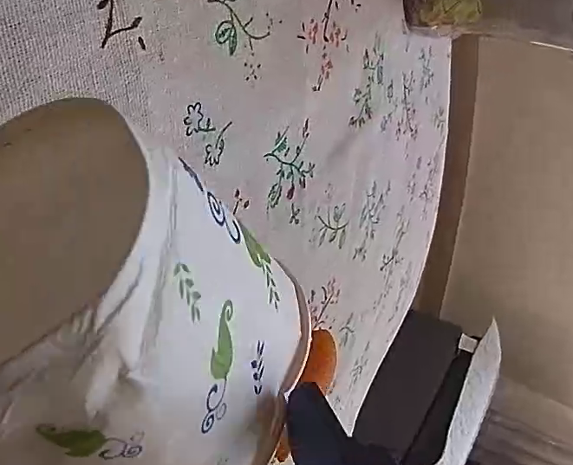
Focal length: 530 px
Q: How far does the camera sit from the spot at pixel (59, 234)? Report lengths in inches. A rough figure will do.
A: Approx. 3 inches
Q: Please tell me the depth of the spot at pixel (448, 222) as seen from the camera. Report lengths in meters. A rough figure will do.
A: Approx. 1.91 meters
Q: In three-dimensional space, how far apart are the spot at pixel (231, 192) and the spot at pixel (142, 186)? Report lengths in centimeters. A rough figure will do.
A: Approx. 10 centimeters
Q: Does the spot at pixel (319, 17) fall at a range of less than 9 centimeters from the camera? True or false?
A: False
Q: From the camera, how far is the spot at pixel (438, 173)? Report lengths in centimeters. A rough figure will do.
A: Approx. 45 centimeters
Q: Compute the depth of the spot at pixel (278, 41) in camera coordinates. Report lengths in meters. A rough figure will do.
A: Approx. 0.18 meters
